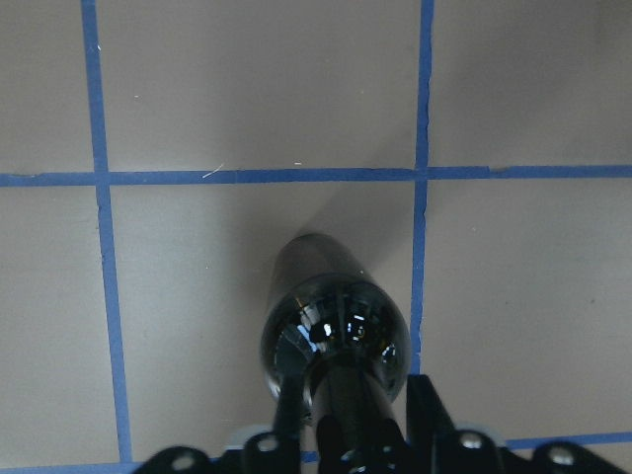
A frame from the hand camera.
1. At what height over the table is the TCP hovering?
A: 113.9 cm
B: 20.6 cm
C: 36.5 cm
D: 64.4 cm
B
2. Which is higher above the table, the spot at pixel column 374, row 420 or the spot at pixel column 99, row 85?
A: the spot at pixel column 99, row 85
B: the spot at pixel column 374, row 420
B
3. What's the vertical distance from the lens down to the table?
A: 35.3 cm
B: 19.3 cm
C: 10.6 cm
A
